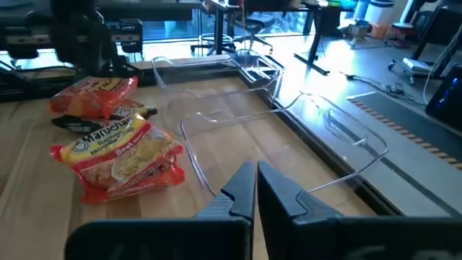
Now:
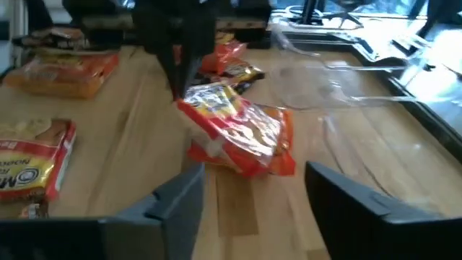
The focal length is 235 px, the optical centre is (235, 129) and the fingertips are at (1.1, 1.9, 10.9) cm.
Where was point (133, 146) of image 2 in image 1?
[13, 208]
